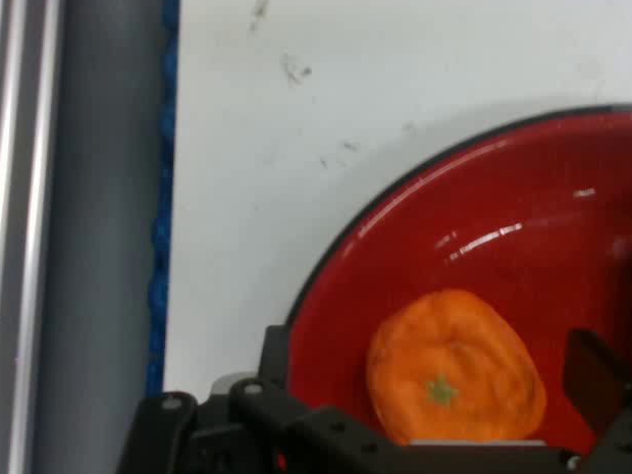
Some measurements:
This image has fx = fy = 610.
(1) Say the depth of pixel (159,434). In centimetres, please. Round it. Don't use digits.
Solution: eleven centimetres
(2) At what distance from the camera does pixel (37,296) appear, in centimetres? Round it. Don't use digits.
Solution: twenty-nine centimetres
(3) distance from camera to pixel (271,7), in centimetres? Round it. Don't use digits.
Solution: twenty-nine centimetres
(4) Of pixel (554,345) and pixel (270,189), which sits deeper in the scene?
Solution: pixel (270,189)
(5) What's the as-the-crow-flies distance from pixel (159,434) to pixel (37,296), in centimetres? Round it. Don't use digits.
Solution: twenty-one centimetres
